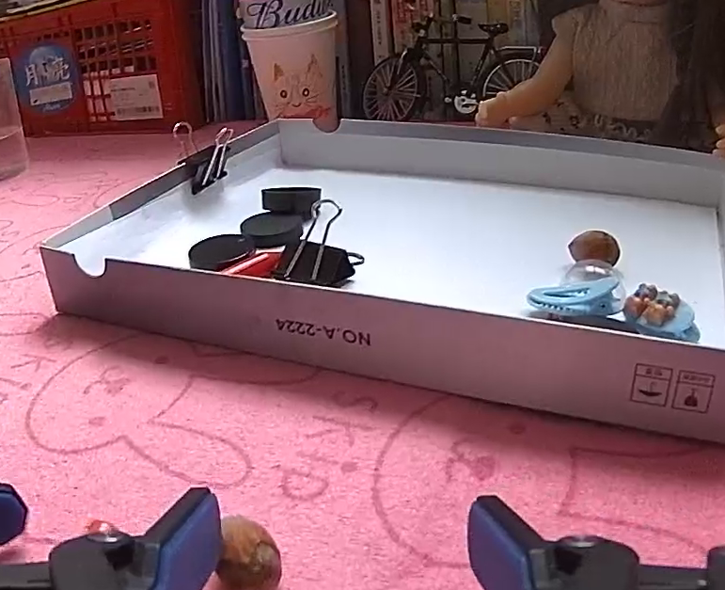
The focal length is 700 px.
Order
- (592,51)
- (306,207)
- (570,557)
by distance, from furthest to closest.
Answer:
(592,51) > (306,207) > (570,557)

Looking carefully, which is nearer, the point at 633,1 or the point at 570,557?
the point at 570,557

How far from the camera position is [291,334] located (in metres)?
0.253

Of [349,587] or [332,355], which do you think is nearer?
[349,587]

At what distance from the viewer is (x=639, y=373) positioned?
0.667 ft

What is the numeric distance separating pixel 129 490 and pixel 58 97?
0.593 meters

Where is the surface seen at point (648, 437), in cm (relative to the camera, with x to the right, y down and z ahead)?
(9.4, 4.6, 21.3)

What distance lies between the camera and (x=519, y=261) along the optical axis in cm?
32.9

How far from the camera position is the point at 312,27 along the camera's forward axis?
507mm

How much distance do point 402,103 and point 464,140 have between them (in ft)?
0.502

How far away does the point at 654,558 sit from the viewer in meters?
0.168

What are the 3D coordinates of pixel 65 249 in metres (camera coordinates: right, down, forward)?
(-0.139, -0.023, 0.308)

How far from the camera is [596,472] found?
0.661ft

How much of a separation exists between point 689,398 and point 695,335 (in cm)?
6.1

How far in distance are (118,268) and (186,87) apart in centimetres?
39.0

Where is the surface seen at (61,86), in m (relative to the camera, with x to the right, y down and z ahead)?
(-0.312, -0.222, 0.663)

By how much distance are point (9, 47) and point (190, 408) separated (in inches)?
24.30

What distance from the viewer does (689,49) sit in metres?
0.388

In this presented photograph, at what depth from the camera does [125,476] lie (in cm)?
21.0

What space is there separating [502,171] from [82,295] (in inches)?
10.14

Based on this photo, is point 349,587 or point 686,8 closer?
point 349,587

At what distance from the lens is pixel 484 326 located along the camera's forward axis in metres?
0.220

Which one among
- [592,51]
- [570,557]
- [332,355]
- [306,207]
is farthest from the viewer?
[592,51]
